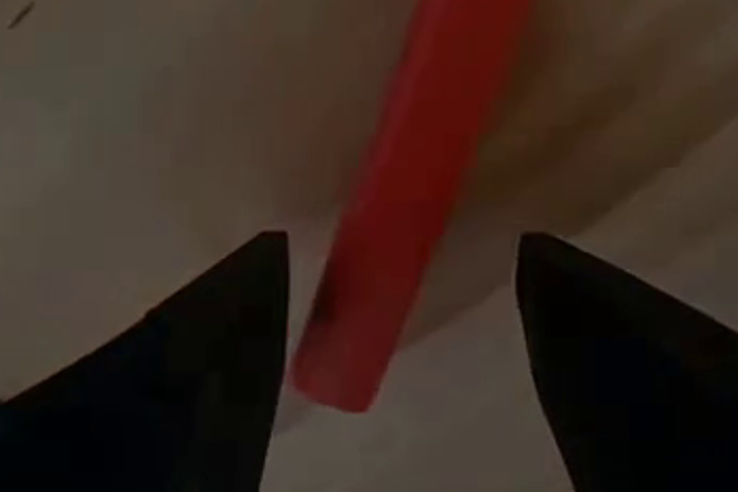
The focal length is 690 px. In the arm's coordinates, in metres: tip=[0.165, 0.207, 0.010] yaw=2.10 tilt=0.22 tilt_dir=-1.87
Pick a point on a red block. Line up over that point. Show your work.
Red block: pixel (403, 185)
Spot straight below the gripper: (409, 268)
Error right in the picture ≈ -0.001 m
Error up in the picture ≈ 0.017 m
Picture right, in the arm's axes = (cos(yaw), sin(yaw)) = (cos(2.10), sin(2.10)) = (-0.505, 0.863)
Picture up, in the arm's axes = (-sin(yaw), cos(yaw)) = (-0.863, -0.505)
Move = error right · picture right + error up · picture up = -0.001 · (-0.505, 0.863) + 0.017 · (-0.863, -0.505) = (-0.014, -0.009) m
Target = tip + move = (0.165, 0.207) + (-0.014, -0.009) = (0.151, 0.198) m
Distance to move = √((-0.014)² + (-0.009)²) = 0.017 m
Already lined up (within 0.02 m)? 0.017 < 0.02, so yes
